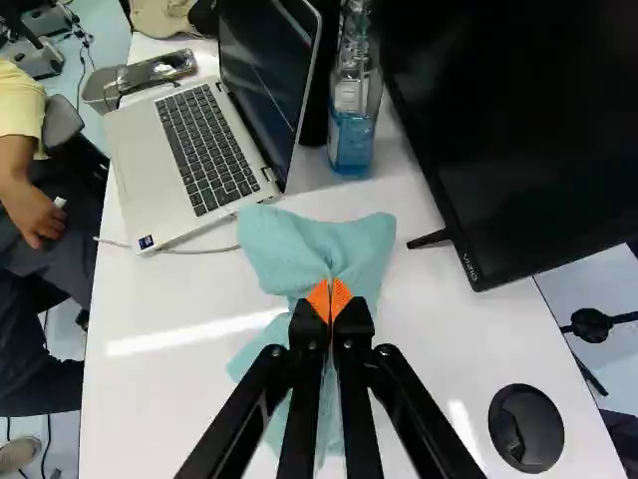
Q1. Would the green towel at x=299, y=244 be more than 20 inches from the camera in this shot? True or false?
A1. False.

Q2. What's the distance to the large monitor at x=508, y=131 from the camera position?
A2. Around 7.7 inches.

Q3. Say the depth of the open laptop at x=204, y=150.
A3. Around 15.6 inches.

Q4. What's the depth to the spot at pixel x=68, y=87?
A4. Around 64.9 inches.

Q5. Who's farther from the camera here, the spot at pixel x=94, y=107 or the spot at pixel x=445, y=84?
A5. The spot at pixel x=94, y=107.

